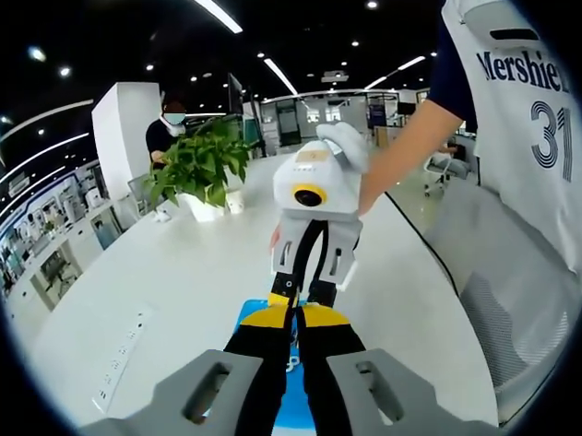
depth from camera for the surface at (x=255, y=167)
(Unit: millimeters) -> about 1405 mm
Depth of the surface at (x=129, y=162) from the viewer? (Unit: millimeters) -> about 1953 mm
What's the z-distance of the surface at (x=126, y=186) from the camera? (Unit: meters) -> about 2.006 m
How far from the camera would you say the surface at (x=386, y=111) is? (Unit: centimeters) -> about 457.9 cm
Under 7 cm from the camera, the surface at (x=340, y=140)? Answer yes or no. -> no
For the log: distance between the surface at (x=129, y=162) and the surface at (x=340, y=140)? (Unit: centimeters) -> about 302.8 cm
